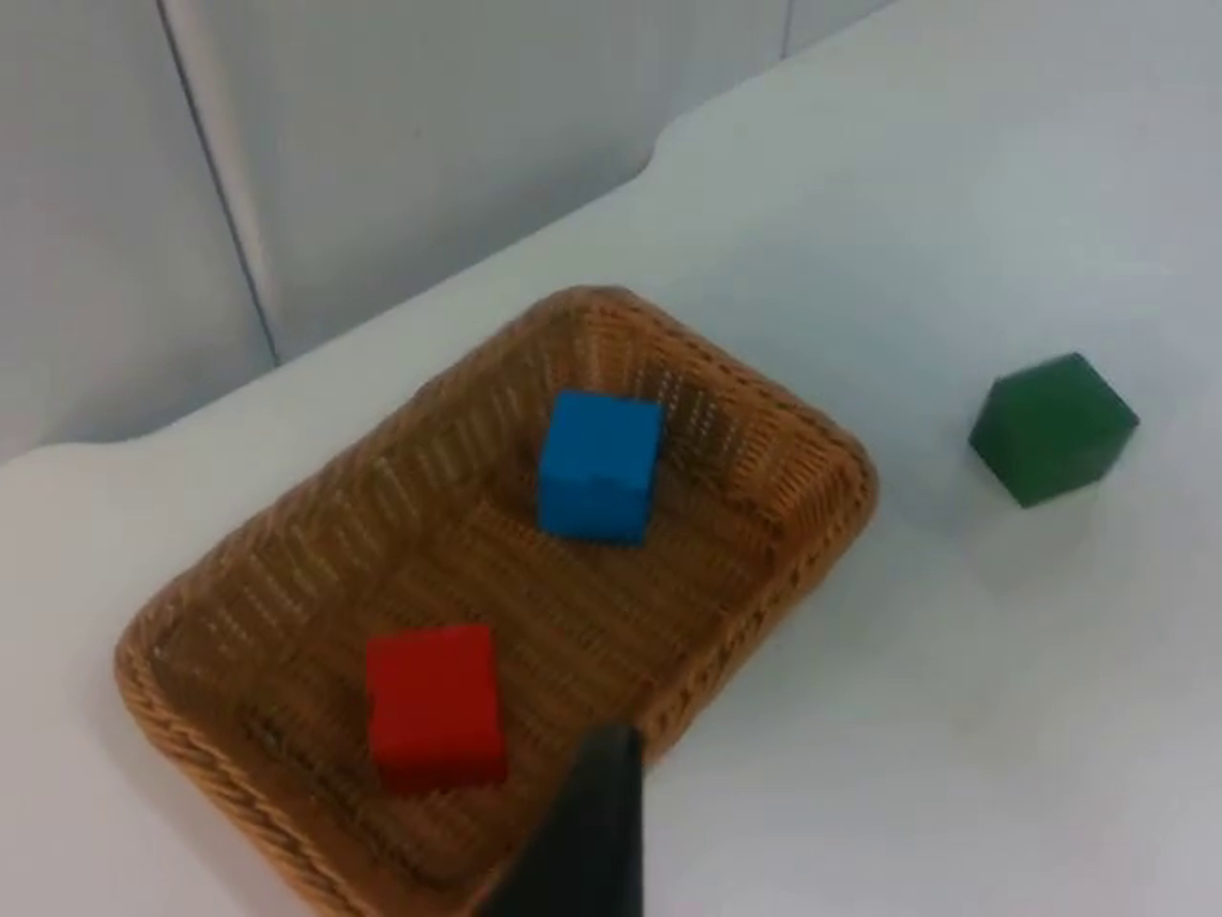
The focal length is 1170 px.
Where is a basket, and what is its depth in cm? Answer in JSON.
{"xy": [239, 667], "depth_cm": 49.9}
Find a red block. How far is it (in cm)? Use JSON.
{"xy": [430, 679], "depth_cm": 45.3}
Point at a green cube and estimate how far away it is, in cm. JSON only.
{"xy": [1054, 425], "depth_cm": 55.1}
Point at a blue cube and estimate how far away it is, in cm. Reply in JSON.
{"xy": [600, 449], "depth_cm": 51.7}
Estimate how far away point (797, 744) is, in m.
0.51
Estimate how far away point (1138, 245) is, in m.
0.70
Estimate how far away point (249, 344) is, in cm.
63.9
